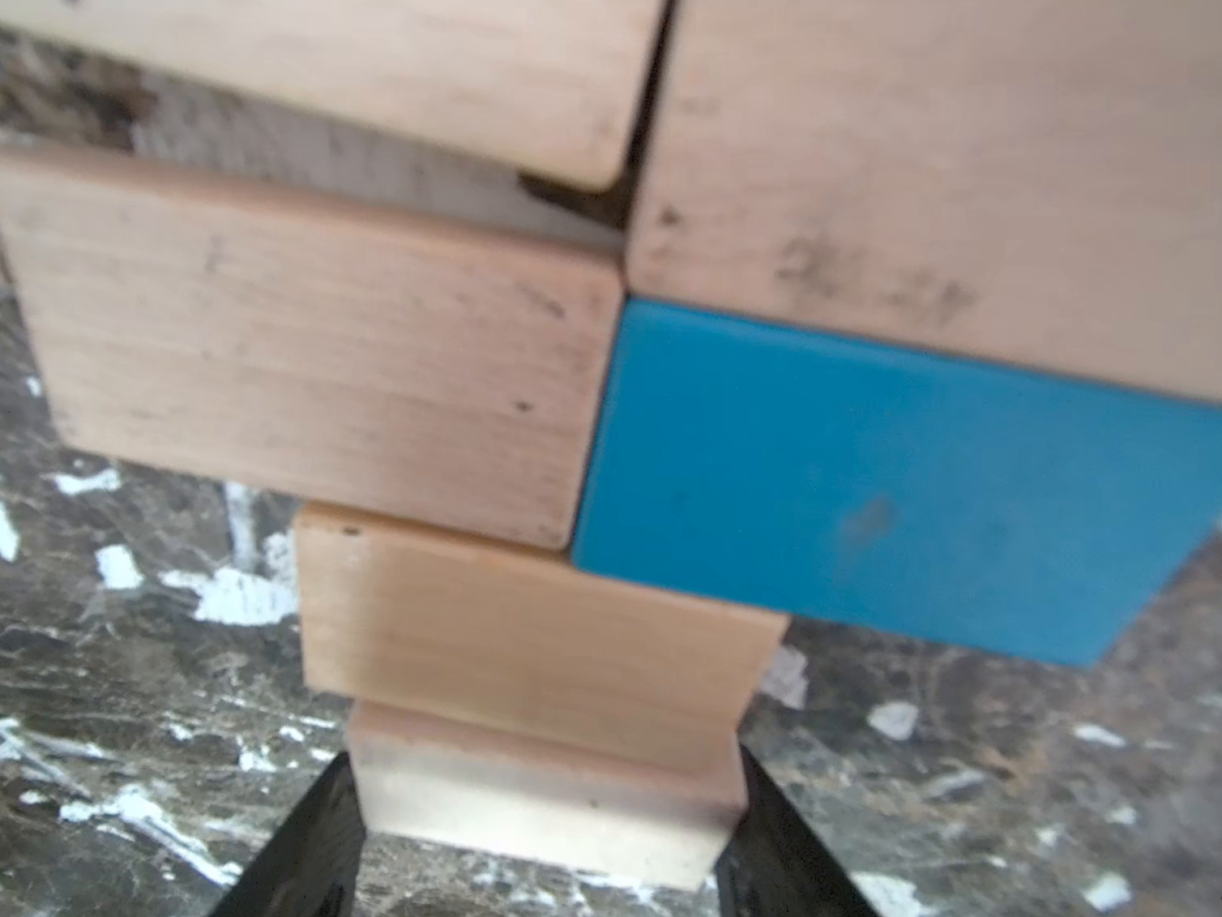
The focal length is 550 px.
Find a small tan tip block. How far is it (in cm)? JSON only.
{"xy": [545, 815], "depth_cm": 8.4}
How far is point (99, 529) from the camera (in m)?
0.091
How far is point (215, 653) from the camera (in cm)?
10.2
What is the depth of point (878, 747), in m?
0.094
